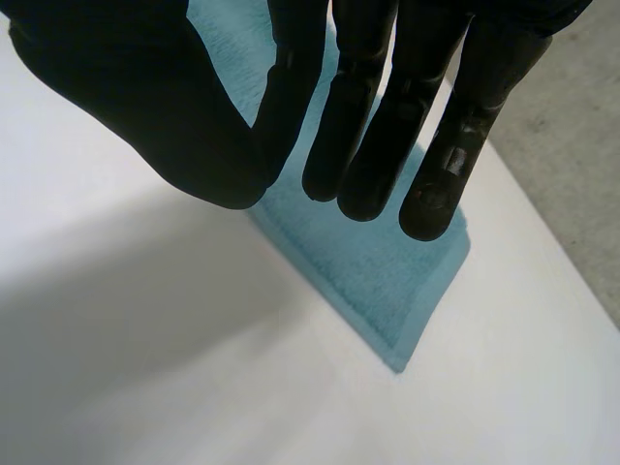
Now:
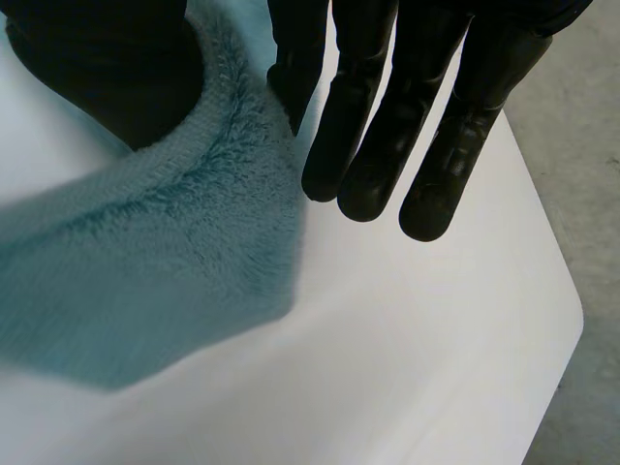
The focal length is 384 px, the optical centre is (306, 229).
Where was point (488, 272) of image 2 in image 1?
[562, 358]
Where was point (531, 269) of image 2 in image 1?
[595, 346]
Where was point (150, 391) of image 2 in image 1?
out of view
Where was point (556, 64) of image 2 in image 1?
[564, 139]
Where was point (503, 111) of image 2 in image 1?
[519, 187]
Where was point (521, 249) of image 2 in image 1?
[579, 325]
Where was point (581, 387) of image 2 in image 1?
out of view
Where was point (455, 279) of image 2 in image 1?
[538, 373]
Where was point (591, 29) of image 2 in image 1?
[590, 107]
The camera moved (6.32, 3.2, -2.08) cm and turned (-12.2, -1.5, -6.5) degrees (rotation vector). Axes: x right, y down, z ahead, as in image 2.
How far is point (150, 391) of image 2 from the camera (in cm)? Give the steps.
Match in image 1: out of view, so can't triangulate
Depth by eye ≈ 20.4 cm
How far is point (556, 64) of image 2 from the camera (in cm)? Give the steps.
Match in image 1: (564, 139)
Lens distortion: small
With the camera's turn undone = (564, 139) rotated by (12.2, 1.5, 6.5) degrees = (612, 79)
Parallax in x = 612 - 556 = 56 px
Pixels from centre = 612 - 306 = 306 px
Depth = (focal length · move right - pixels from centre · move ahead) / parallax = (384 · 6.32 - 306 · (-2.08)) / 56 = (2426.88 - (-636.48)) / 56 = 3063.36 / 56 = 54.7 cm
